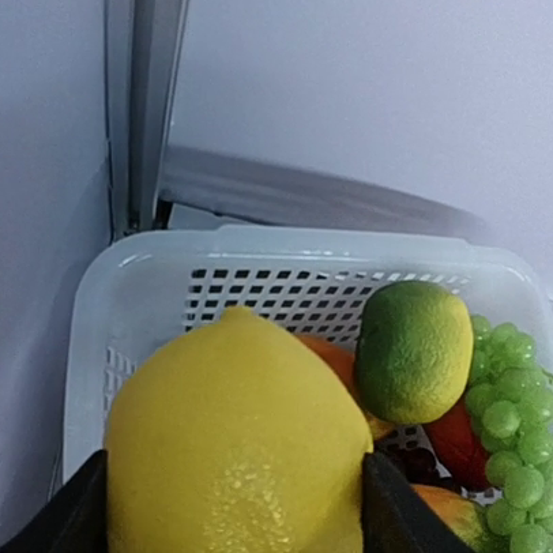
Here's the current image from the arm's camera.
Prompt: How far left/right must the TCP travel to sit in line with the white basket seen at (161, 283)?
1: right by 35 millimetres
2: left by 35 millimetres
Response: 2

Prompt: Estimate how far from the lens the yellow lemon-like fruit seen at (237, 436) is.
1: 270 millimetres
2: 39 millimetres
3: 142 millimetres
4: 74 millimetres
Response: 4

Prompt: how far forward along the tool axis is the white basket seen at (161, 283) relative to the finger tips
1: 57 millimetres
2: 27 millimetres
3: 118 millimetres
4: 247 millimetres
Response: 3

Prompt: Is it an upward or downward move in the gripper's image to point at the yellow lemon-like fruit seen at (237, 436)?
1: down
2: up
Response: 2

